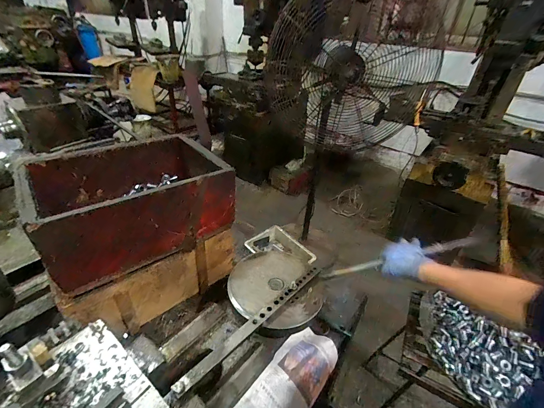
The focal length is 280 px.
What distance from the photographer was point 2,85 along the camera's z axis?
6.737 ft

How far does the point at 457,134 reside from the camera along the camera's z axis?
64.65 inches

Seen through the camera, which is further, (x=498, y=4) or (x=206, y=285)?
(x=498, y=4)

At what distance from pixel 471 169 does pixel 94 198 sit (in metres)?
1.792

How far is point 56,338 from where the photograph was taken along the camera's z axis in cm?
41.2

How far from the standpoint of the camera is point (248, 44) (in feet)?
7.303

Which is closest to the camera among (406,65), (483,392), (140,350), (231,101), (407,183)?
(140,350)

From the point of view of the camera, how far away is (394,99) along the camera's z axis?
1627mm

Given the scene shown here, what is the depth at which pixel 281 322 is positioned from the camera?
1.634 feet

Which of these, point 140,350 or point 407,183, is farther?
point 407,183

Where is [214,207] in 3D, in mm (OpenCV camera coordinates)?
(-123, 8, 602)

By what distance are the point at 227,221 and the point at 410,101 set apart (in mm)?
1494

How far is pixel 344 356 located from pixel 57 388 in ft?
4.060

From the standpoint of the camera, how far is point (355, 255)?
2.050 metres

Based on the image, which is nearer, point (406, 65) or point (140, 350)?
point (140, 350)

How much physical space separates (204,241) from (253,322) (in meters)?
0.222

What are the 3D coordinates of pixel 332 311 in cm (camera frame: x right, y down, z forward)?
(14.6, 25.9, 67.6)

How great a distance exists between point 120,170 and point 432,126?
168.5cm

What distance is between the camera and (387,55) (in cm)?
109.0

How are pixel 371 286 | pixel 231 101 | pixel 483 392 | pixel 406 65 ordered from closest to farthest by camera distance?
pixel 483 392 < pixel 406 65 < pixel 371 286 < pixel 231 101

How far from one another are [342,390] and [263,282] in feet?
3.184

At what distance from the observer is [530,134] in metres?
1.520

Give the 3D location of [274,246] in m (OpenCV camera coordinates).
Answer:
(0.007, 0.127, 0.827)
